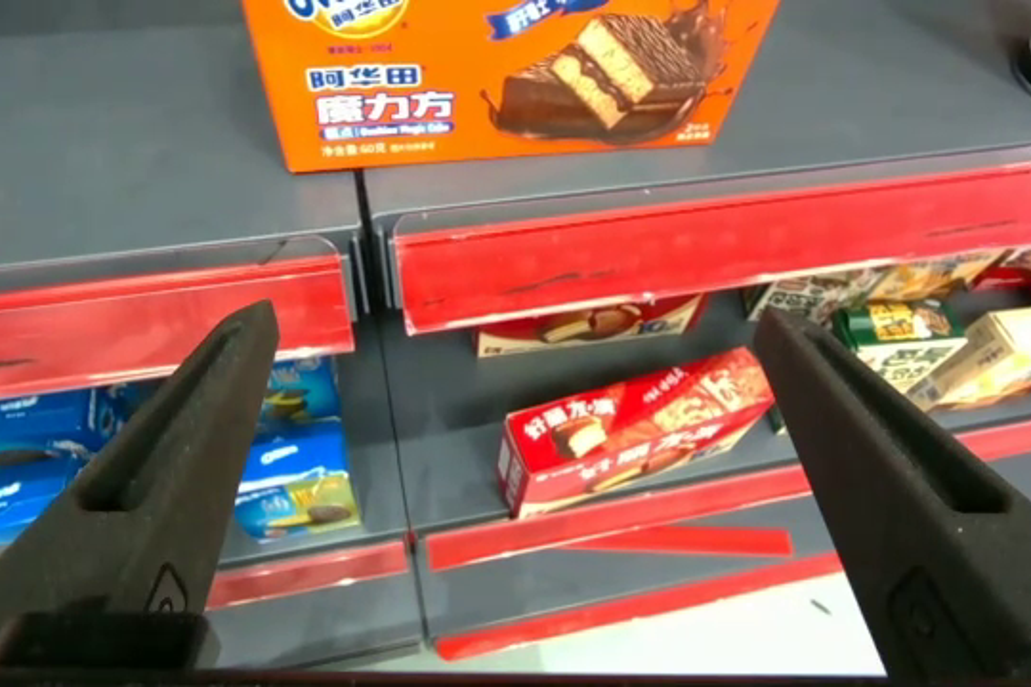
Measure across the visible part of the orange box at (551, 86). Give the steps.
Actual size ≈ 18.5 cm
Opposite edges: (264, 86), (739, 86)
Size in the image = 739 − 264 = 475 px
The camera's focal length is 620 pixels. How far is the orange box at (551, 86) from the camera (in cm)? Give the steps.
Depth = focal length × actual size ÷ size in the image = 620 × 18.5 ÷ 475 = 24.1 cm
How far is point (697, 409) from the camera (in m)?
0.550
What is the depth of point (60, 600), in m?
0.065
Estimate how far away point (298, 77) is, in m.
0.222
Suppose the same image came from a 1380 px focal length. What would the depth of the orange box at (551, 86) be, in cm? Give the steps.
Depth = focal length × actual size ÷ size in the image = 1380 × 18.5 ÷ 475 = 53.7 cm
